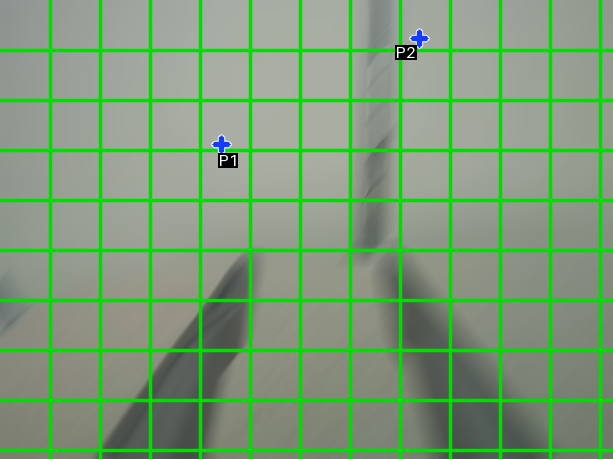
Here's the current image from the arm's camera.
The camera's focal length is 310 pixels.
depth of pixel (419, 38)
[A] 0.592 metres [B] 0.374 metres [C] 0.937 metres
[A] 0.592 metres
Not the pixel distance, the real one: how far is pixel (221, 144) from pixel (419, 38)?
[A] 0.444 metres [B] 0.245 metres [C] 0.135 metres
[A] 0.444 metres
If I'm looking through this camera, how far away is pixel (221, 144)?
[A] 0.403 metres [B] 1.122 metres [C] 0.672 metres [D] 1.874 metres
[C] 0.672 metres
